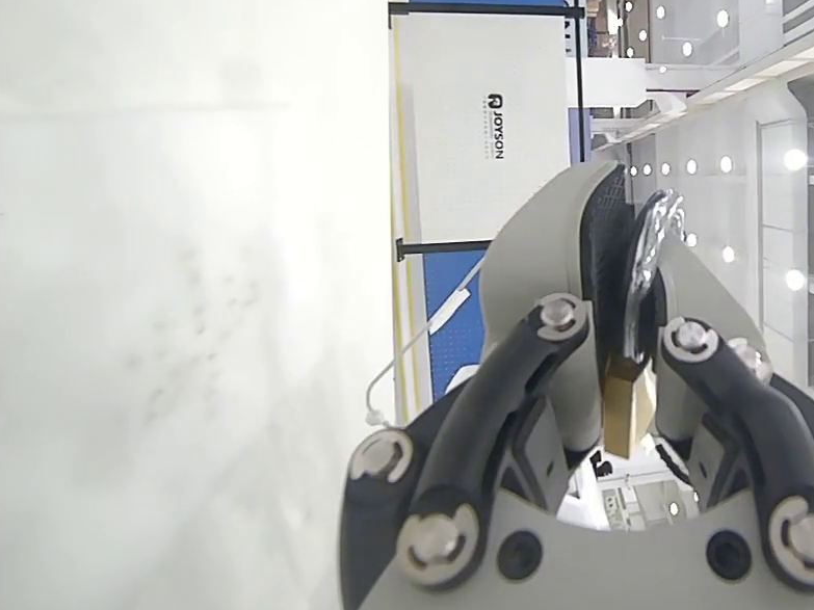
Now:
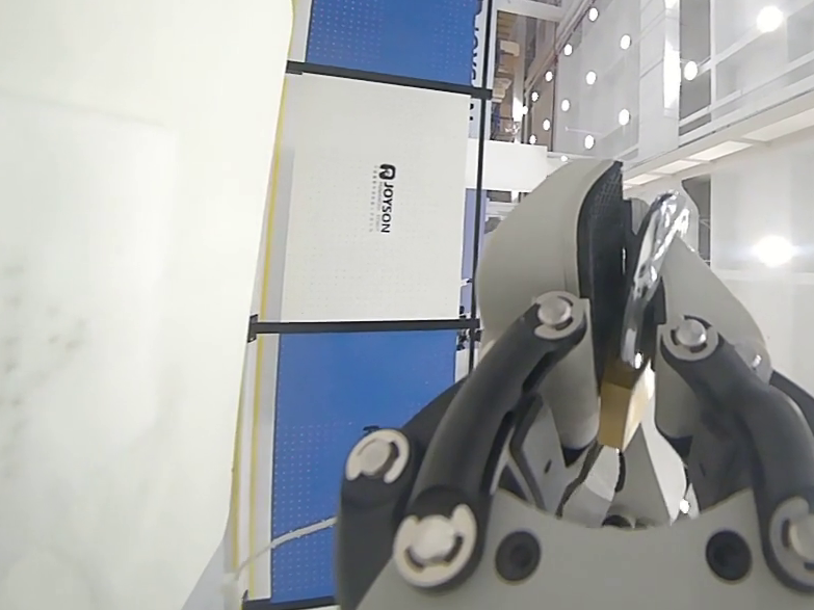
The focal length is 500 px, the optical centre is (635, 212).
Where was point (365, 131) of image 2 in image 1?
[470, 63]
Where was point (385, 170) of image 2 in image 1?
[493, 100]
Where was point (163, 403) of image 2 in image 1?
[329, 336]
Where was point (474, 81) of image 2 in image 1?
out of view
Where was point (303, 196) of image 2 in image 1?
[424, 131]
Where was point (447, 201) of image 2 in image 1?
[553, 122]
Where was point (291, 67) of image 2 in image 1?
[396, 8]
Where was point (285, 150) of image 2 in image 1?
[403, 88]
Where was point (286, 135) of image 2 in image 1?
[402, 75]
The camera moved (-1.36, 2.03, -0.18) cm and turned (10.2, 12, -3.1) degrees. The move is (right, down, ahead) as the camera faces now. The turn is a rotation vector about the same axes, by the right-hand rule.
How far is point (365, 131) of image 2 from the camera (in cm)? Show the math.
In image 1: (470, 63)
Lens distortion: small
Without the rotation = (470, 63) rotated by (-10.2, -12, 3.1) degrees = (359, 135)
Disparity in x = 359 − 365 = -6 px, too small to triangulate
Estimated depth ≈ 288.4 cm
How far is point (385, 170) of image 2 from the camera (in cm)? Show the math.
In image 1: (493, 100)
Lens distortion: small
Without the rotation = (493, 100) rotated by (-10.2, -12, 3.1) degrees = (381, 175)
Disparity in y = 175 − 170 = 5 px, too small to triangulate
Estimated depth ≈ 291.3 cm
